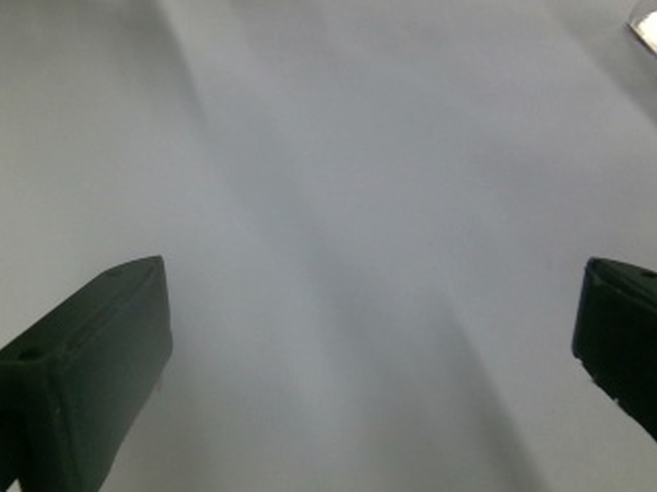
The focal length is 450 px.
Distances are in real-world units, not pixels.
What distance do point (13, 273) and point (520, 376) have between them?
18.7 cm

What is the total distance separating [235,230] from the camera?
0.172 meters

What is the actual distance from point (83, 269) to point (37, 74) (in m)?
0.119

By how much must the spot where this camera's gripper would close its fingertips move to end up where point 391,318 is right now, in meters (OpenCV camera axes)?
(0.012, 0.019, 0.040)

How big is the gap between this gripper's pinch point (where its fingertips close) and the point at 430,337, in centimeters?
4.9

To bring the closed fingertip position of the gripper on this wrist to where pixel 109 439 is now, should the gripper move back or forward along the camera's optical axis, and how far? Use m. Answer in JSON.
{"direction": "back", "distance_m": 0.045}

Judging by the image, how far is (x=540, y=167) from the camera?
0.173 metres

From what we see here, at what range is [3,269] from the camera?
173 millimetres

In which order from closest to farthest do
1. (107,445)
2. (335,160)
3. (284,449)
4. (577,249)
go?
(107,445)
(284,449)
(577,249)
(335,160)

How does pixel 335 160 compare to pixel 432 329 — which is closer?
pixel 432 329

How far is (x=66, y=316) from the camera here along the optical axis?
6.7 cm

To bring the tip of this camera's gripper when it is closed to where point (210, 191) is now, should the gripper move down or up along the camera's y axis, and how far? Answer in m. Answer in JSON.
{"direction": "up", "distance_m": 0.028}

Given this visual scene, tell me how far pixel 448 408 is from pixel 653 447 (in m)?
0.059

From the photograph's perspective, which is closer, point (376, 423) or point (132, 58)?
point (376, 423)

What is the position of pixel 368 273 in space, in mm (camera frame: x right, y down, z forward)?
(14, 10, 160)

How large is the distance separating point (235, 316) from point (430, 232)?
77 mm

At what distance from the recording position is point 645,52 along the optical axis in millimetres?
194

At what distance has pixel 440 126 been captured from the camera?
7.32 inches

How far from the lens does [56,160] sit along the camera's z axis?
0.195 metres

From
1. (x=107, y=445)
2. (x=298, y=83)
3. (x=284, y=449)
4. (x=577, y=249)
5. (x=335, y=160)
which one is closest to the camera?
(x=107, y=445)

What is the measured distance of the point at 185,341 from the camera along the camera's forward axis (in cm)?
15.4

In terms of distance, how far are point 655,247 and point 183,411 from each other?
6.71 inches

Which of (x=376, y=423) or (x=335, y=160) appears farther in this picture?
(x=335, y=160)

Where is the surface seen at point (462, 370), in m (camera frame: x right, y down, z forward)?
(0.043, 0.040, 0.142)

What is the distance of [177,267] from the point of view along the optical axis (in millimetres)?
167

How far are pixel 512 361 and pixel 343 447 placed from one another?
60 millimetres

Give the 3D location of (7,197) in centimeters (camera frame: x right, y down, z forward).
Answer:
(-13.6, -2.0, 18.8)
